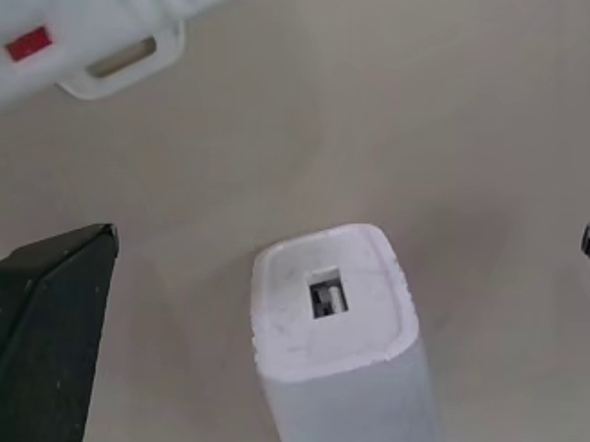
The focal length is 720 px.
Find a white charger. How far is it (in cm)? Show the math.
Pixel: (340, 356)
Edge pixels: (282, 441), (434, 403)
Apparent size = √((434 − 282)² + (441 − 403)²) = 157 px
Real size ≈ 2.3 cm
Distance = focal length × real size ÷ apparent size = 720 × 2.3 ÷ 157 = 10.5 cm
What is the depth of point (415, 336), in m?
0.101
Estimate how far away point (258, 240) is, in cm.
12.8
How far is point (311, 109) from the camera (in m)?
0.120
